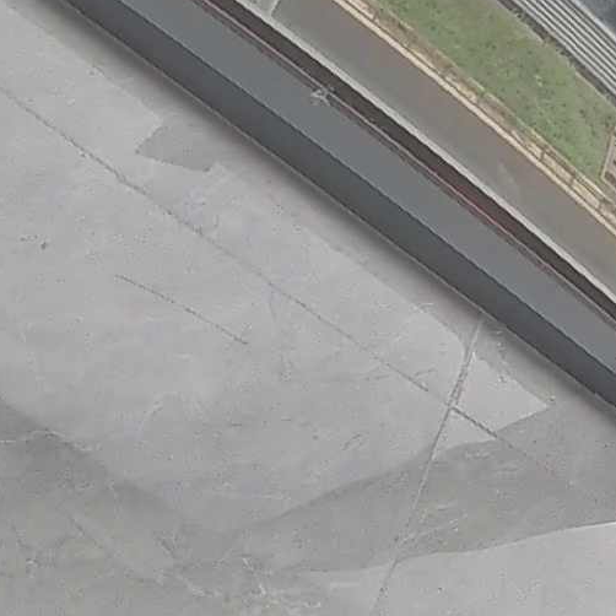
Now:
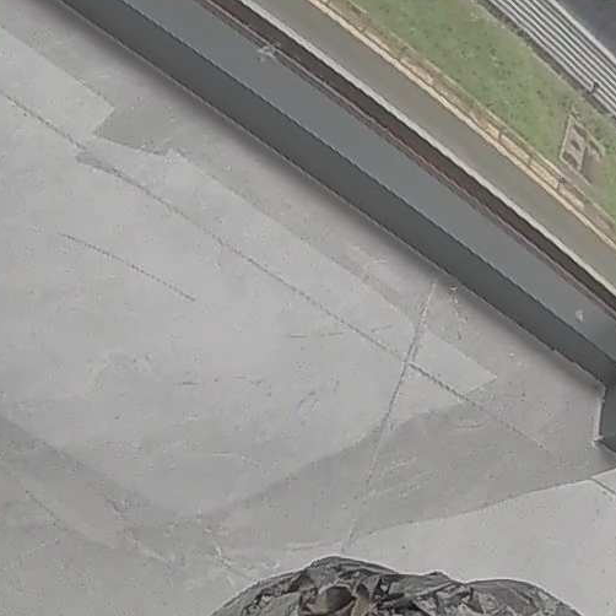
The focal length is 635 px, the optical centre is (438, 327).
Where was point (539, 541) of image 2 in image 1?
[572, 584]
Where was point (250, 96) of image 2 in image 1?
[303, 140]
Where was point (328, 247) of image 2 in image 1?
[376, 290]
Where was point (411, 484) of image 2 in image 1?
[450, 526]
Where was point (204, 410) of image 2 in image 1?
[252, 452]
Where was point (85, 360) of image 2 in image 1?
[138, 401]
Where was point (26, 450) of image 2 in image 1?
[80, 488]
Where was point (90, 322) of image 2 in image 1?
[144, 363]
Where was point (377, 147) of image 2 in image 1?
[426, 191]
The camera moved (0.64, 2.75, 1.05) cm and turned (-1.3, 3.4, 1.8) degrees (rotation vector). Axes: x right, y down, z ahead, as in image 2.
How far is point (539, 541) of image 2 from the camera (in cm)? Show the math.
Match in image 1: (572, 584)
Lens distortion: too large to triangulate
Depth ≈ 59.0 cm
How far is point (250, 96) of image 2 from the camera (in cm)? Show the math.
Match in image 1: (303, 140)
Lens distortion: too large to triangulate
Depth ≈ 53.5 cm
